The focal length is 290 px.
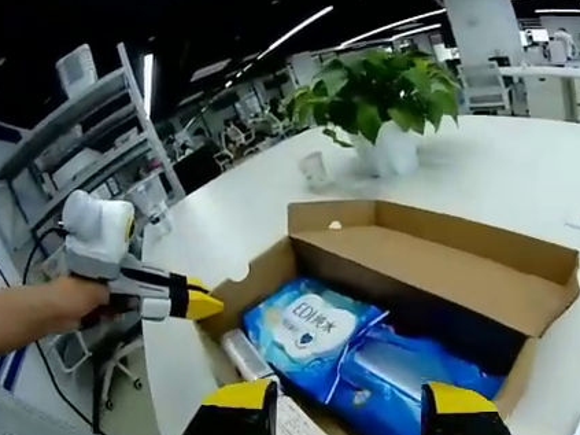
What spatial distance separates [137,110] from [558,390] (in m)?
2.380

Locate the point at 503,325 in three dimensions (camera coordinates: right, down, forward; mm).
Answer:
(126, 64, 130)

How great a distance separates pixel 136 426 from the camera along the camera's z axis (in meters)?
1.184

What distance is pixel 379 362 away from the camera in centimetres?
18.1

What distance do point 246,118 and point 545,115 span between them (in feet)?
17.458

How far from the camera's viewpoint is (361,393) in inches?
6.71

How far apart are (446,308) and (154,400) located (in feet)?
1.270

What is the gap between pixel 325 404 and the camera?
0.183 m

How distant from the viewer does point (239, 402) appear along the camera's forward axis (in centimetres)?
8.4

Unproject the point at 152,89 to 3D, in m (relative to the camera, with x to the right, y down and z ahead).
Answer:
(-2.718, -2.454, 4.761)

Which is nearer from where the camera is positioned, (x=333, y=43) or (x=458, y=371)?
(x=458, y=371)

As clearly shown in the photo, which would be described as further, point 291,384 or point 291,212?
point 291,212

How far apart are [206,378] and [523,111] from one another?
11.548 feet

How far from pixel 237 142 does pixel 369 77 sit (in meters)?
5.321

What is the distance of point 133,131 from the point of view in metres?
2.874

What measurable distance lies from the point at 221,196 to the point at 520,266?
3.464 ft

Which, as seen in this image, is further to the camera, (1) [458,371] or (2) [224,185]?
(2) [224,185]

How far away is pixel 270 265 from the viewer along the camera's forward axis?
0.346 metres

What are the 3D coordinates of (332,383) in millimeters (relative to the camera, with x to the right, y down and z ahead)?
(28, 126, 195)

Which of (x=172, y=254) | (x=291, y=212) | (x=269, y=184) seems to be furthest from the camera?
(x=269, y=184)

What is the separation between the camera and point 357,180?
687 mm

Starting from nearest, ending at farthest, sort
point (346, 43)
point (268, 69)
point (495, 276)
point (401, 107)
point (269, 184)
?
point (495, 276)
point (401, 107)
point (269, 184)
point (346, 43)
point (268, 69)

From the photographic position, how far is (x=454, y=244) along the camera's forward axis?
310mm
